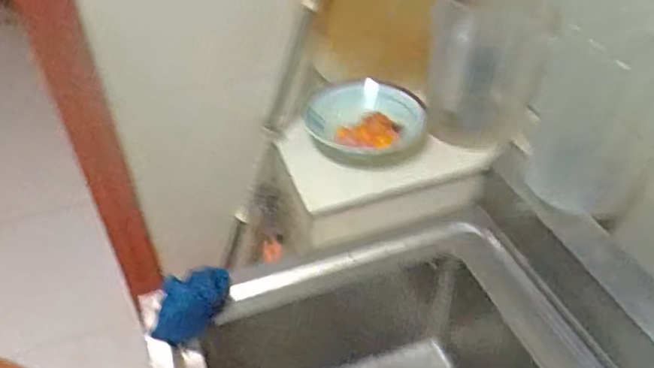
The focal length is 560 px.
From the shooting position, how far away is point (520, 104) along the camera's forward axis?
0.970 meters

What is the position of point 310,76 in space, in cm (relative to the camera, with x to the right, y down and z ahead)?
(-2.9, -18.6, 97.2)

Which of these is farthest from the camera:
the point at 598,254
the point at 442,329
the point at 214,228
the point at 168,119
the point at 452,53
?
the point at 214,228

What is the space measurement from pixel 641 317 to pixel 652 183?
0.584 ft

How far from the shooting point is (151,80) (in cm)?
109.1

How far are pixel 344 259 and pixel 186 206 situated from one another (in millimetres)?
547

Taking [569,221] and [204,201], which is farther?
[204,201]

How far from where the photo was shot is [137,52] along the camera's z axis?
1.042 metres

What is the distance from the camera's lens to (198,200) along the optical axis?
1.266 m

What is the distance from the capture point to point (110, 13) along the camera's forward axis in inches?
38.98

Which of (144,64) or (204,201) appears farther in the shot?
(204,201)

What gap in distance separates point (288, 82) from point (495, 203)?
410 mm

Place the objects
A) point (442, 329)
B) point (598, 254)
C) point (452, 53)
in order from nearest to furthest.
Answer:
point (598, 254)
point (452, 53)
point (442, 329)

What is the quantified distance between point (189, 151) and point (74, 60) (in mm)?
386

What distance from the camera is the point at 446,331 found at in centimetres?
97.5

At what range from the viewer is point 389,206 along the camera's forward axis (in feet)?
2.976

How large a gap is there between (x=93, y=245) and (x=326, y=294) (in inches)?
18.87

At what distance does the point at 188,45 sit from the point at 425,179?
0.477 meters

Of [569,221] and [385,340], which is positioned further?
[385,340]

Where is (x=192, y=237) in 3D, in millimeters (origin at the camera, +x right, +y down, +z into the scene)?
(-315, 126, 1312)

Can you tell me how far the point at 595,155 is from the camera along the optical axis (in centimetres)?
76.7

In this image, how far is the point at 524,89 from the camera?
0.946m

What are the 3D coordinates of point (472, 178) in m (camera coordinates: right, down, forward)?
(0.235, -0.009, 0.902)
